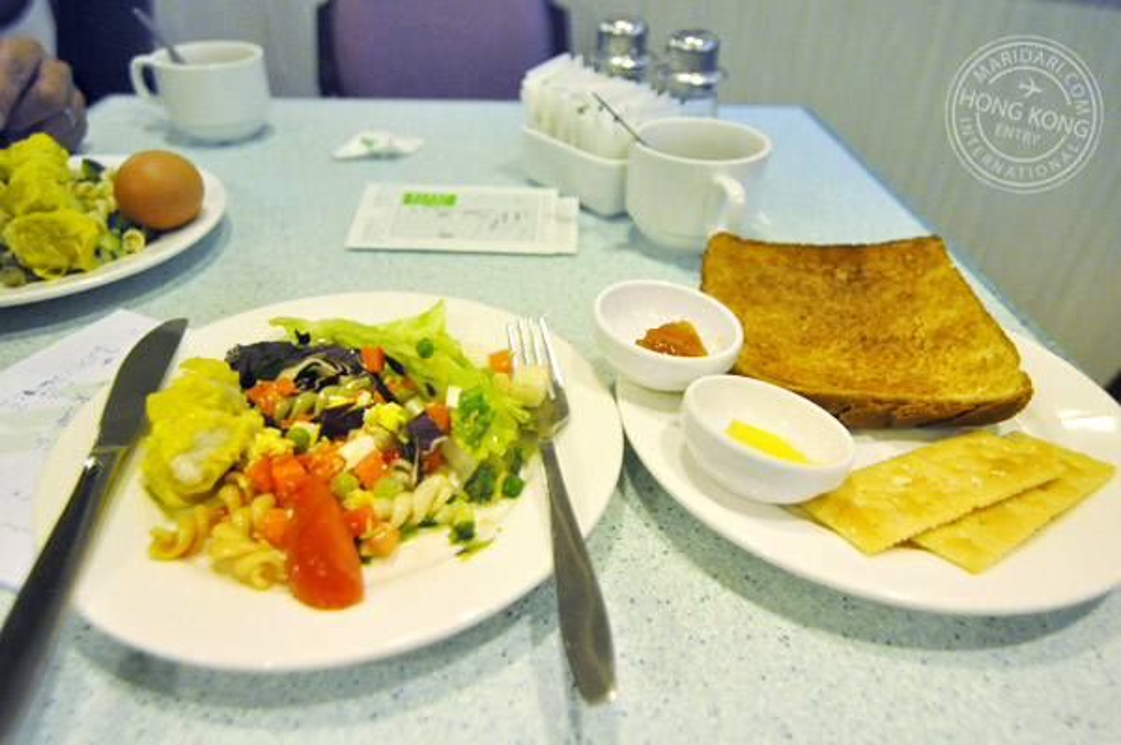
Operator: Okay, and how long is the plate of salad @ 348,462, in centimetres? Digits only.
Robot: 22.0
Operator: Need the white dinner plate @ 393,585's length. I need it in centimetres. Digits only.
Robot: 18.0
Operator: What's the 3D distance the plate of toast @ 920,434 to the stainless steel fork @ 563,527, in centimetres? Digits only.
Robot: 18.0
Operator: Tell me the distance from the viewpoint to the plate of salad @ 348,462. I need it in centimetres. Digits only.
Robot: 30.5
